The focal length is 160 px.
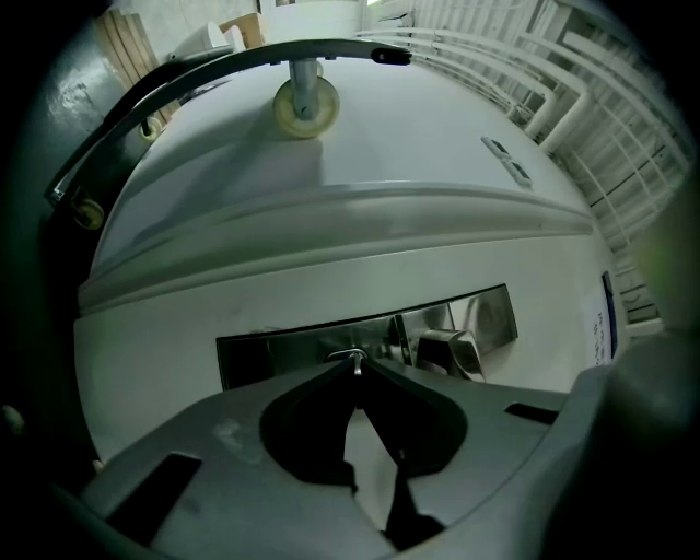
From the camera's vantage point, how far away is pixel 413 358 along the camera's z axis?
12.9cm

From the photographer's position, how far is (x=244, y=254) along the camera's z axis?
169 mm

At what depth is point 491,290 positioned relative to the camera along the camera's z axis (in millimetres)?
153

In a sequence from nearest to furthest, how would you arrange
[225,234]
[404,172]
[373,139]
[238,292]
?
[238,292] < [225,234] < [404,172] < [373,139]

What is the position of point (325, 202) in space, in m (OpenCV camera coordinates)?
(-0.033, -0.095, 0.193)

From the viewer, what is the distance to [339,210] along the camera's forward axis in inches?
7.48

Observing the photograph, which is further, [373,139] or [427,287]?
[373,139]

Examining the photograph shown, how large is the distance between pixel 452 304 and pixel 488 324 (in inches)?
2.00

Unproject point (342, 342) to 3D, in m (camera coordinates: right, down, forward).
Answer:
(-0.008, 0.053, 0.132)

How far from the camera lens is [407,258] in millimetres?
166

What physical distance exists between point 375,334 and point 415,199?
0.178 m

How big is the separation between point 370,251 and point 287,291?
3.70 inches

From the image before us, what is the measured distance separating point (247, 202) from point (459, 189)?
0.315 meters

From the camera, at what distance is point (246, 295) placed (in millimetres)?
149

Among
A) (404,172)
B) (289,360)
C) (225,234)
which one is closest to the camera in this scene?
(289,360)

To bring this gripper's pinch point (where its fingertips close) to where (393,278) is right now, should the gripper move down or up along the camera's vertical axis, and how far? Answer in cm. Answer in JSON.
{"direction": "up", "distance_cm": 5.4}

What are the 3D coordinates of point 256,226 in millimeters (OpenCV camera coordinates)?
(-117, -63, 180)

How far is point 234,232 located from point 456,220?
0.288 meters

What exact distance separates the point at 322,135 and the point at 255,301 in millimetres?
346

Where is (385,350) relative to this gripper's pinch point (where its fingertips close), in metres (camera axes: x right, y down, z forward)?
(0.020, 0.007, 0.021)

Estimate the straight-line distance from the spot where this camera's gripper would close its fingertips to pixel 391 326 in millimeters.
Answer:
39

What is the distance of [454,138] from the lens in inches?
11.83

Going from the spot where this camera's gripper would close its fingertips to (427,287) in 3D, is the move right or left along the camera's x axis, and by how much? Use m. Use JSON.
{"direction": "right", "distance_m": 0.066}

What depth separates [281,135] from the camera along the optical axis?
0.277m

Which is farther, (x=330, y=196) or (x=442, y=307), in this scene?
(x=330, y=196)

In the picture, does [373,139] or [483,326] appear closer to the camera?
[483,326]

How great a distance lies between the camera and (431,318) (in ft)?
0.458
